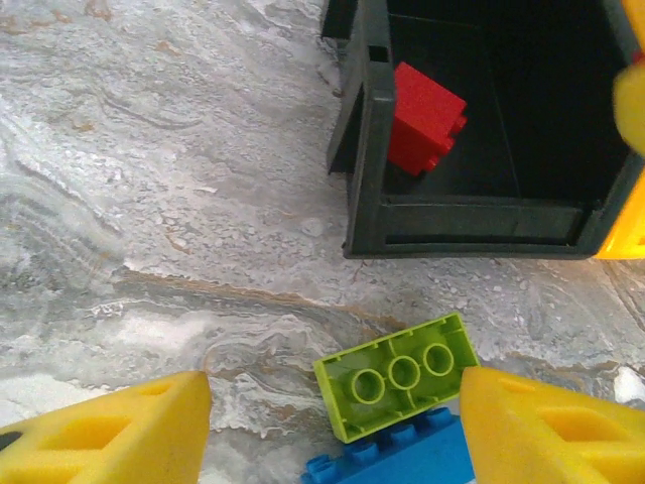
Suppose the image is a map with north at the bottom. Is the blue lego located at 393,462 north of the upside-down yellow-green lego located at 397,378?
Yes.
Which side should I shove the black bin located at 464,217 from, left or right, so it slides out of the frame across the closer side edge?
Left.
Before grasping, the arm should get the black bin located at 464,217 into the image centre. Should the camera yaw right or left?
Right.
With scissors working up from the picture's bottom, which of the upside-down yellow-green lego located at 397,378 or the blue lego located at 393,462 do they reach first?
The blue lego.
